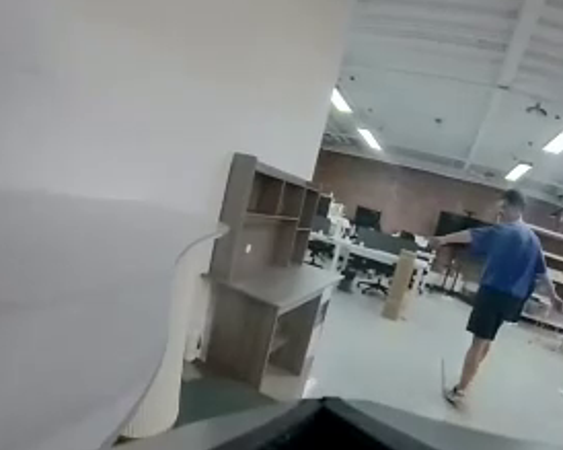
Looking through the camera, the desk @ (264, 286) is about 1.52 meters away.
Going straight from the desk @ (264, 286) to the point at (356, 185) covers 3.68 meters.
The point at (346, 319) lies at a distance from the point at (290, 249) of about 1.66 meters.
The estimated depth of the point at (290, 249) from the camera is 2.00 meters.
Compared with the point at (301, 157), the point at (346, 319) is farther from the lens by 1.14 meters.
